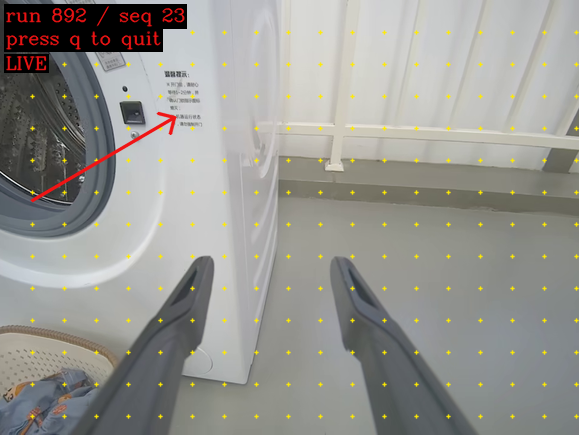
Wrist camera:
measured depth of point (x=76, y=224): 34.7 cm.
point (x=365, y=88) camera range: 104.2 cm.
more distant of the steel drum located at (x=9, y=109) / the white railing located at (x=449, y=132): The white railing.
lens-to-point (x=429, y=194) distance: 107.3 cm.
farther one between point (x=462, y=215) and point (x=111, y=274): Point (x=462, y=215).
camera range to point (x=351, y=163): 122.3 cm.
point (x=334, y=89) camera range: 103.1 cm.
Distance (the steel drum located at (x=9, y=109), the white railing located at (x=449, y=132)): 118.5 cm.
